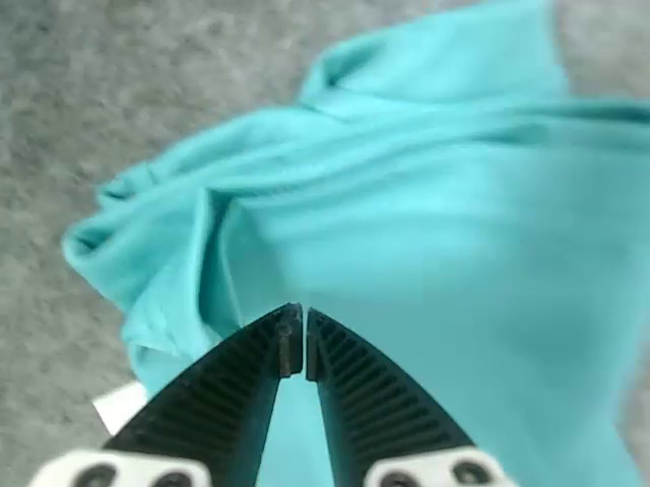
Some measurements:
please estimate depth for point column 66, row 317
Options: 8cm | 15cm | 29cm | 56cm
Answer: 15cm
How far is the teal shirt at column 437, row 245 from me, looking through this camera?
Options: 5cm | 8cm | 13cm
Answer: 13cm
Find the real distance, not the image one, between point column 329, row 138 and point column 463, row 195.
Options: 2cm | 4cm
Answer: 4cm
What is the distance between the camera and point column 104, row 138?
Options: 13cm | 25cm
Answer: 13cm
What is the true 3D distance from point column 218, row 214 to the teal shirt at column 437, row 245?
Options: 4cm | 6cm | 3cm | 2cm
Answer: 6cm
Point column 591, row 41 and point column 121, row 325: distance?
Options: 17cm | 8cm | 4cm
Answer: 17cm
